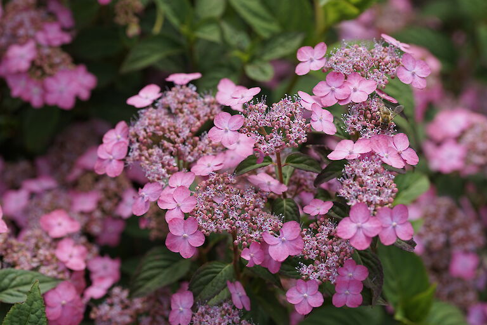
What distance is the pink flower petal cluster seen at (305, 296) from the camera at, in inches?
17.6

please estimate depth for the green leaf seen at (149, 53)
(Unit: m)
0.615

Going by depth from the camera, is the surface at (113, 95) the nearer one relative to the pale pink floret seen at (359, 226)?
No

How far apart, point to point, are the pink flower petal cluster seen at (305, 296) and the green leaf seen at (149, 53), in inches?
10.1

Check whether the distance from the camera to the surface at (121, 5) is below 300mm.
No

